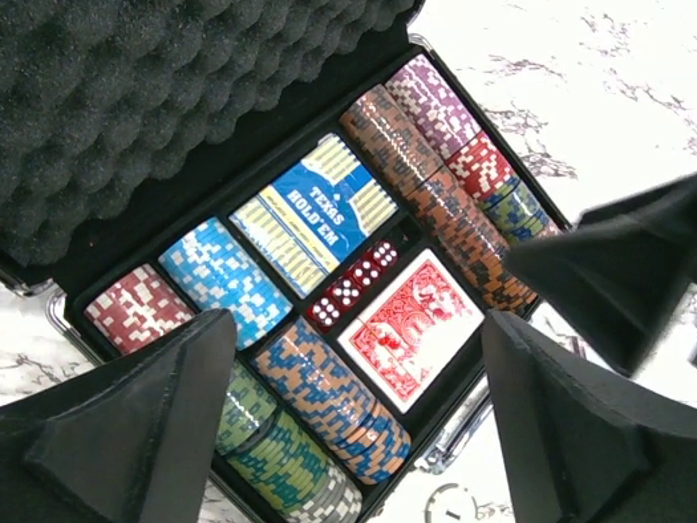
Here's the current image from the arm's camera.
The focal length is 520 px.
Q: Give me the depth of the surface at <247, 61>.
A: 25.9 cm.
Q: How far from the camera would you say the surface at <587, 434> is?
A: 7.5 cm.
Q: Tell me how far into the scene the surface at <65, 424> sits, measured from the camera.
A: 7.3 cm.
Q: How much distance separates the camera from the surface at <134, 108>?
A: 22.5 cm.
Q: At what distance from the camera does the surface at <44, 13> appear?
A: 15.6 cm.
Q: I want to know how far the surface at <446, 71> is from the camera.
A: 37.2 cm.
